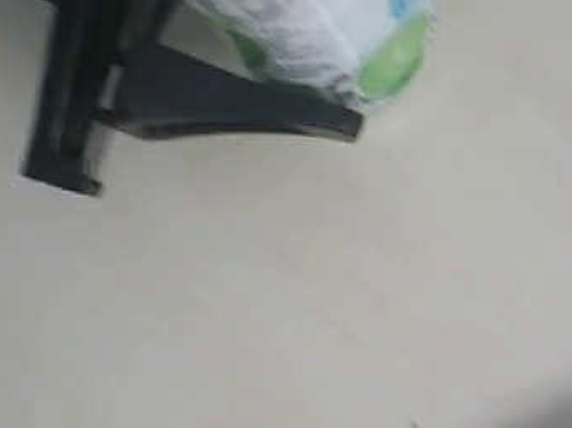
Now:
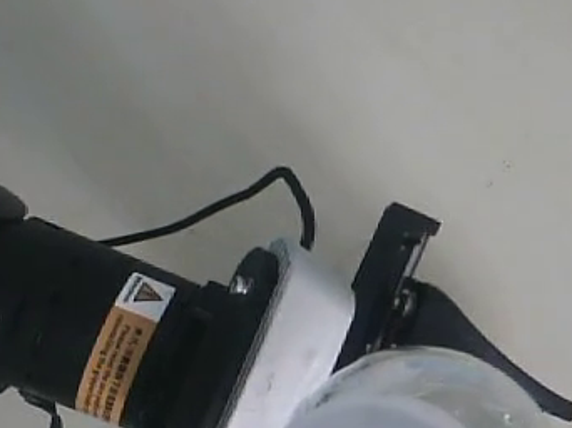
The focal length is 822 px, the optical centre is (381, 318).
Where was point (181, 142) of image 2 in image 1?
out of view
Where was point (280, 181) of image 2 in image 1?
out of view
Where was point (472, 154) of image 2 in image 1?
out of view
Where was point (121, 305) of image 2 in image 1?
out of view
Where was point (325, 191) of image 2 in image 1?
out of view
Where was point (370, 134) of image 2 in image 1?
out of view
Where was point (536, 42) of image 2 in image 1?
out of view
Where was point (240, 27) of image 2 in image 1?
out of view
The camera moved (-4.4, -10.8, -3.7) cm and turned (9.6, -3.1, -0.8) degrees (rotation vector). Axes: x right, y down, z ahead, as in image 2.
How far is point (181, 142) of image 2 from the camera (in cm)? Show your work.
In image 1: out of view, so can't triangulate
Estimated depth ≈ 44.5 cm
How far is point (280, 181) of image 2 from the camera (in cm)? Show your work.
In image 1: out of view, so can't triangulate
Estimated depth ≈ 42.2 cm
